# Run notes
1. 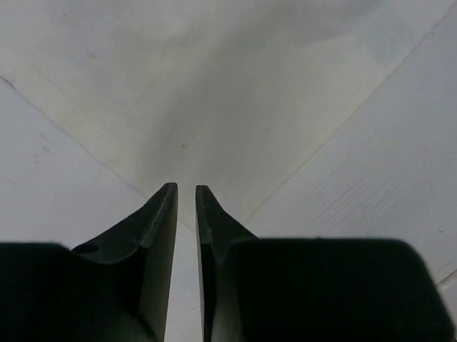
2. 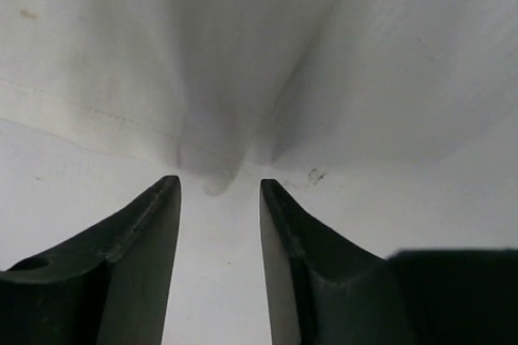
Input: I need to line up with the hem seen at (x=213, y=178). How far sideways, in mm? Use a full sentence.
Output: The side-to-side move that centers the gripper on the hem seen at (x=213, y=178) is 3mm left.
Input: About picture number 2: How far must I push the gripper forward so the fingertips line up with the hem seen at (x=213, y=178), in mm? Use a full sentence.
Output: The fingertips would draw even with the hem seen at (x=213, y=178) after a forward move of 12mm.
